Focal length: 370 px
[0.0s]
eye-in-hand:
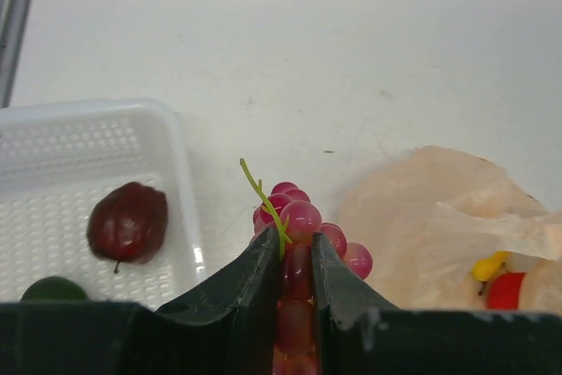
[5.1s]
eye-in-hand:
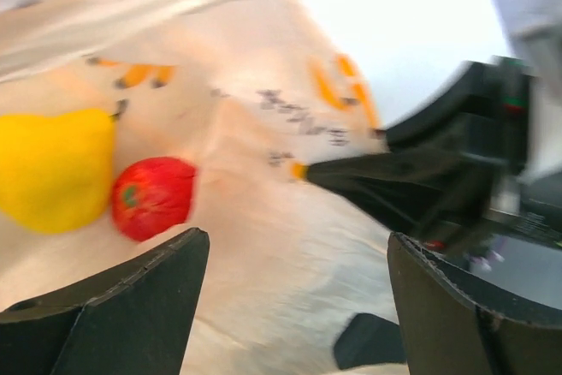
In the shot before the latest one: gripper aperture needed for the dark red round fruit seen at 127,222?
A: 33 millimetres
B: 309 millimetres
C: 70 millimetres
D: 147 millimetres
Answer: C
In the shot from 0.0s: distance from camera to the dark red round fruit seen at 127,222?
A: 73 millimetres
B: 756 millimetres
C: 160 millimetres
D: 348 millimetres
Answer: D
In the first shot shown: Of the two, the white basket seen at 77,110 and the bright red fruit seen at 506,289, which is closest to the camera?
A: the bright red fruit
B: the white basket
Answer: B
